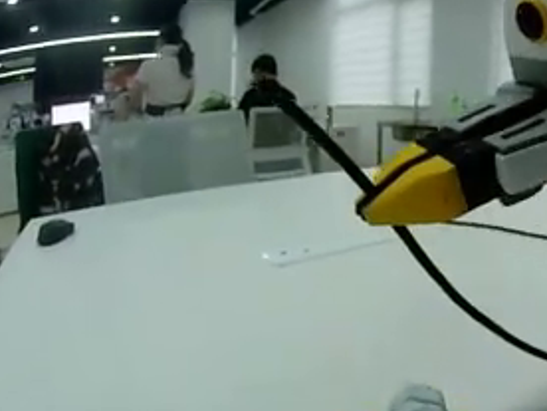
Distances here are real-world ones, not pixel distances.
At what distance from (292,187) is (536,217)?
1.986 feet

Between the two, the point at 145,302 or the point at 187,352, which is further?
the point at 145,302

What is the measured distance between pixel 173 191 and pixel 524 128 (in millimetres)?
1056

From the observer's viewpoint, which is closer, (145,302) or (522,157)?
(522,157)

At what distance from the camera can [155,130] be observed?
1158 mm

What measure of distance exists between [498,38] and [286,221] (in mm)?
2898

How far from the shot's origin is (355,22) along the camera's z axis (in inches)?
176.78

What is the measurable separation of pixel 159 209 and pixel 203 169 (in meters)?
0.274

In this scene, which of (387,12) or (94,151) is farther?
(387,12)

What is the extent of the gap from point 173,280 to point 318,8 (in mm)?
5515

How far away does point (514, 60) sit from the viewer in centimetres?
20.6

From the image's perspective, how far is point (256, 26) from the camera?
6847 millimetres

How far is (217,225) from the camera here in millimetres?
783

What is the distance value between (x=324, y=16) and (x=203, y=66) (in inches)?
82.69

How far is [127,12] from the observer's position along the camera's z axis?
6231 mm

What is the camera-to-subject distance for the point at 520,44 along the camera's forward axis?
193 mm

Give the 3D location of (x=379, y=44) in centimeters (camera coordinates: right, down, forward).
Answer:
(103.1, -171.7, 412.5)

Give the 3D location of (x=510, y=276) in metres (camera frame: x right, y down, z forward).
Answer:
(0.288, 0.089, 0.450)

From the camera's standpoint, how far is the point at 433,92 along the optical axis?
11.434ft

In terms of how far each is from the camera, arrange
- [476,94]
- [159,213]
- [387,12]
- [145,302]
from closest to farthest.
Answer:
[145,302] → [159,213] → [476,94] → [387,12]

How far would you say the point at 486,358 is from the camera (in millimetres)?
303

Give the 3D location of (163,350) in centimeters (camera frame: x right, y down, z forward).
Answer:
(-11.3, 13.2, 37.9)

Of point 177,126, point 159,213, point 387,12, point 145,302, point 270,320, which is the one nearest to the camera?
point 270,320
